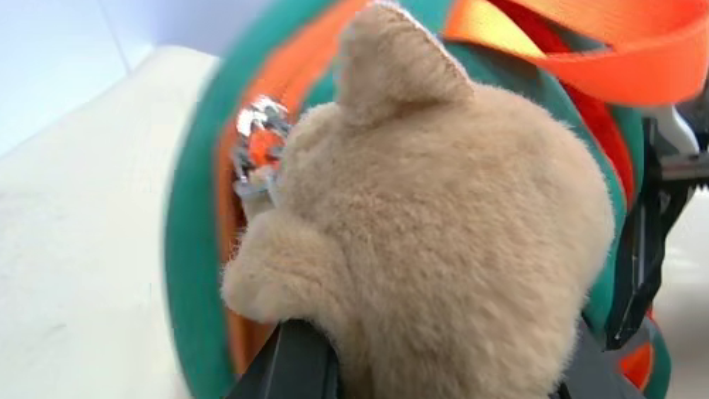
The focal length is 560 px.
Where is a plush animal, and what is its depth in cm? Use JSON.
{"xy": [436, 231], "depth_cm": 7.0}
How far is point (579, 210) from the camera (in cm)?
7.1
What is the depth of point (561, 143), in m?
0.07
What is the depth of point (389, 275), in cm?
7.0
